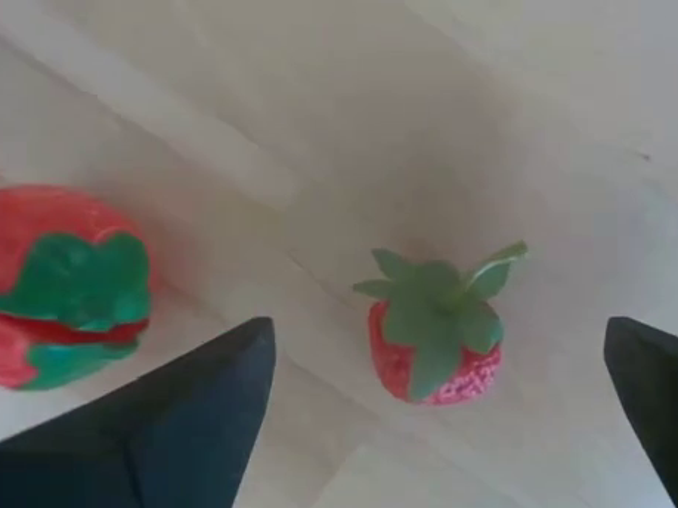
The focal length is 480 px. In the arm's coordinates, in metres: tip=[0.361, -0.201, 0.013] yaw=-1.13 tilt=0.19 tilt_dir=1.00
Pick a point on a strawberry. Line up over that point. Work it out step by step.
Strawberry: pixel (436, 325)
Going straight down, the gripper lands at: (450, 348)
Gap right in the image: about -0.003 m
Gap up in the image: about 0.008 m
Image right, in the arm's axes = (cos(yaw), sin(yaw)) = (cos(-1.13), sin(-1.13)) = (0.427, -0.904)
Image up, in the arm's axes = (-sin(yaw), cos(yaw)) = (0.904, 0.427)
Move = gap right * image right + gap up * image up = -0.003 * (0.427, -0.904) + 0.008 * (0.904, 0.427) = (0.006, 0.006) m
Target = tip + move = (0.361, -0.201) + (0.006, 0.006) = (0.367, -0.195) m
Length of the move = sqrt(0.006^2 + 0.006^2) = 0.008 m
Lined up before moving (within 0.02 m)? 0.008 < 0.02, so yes
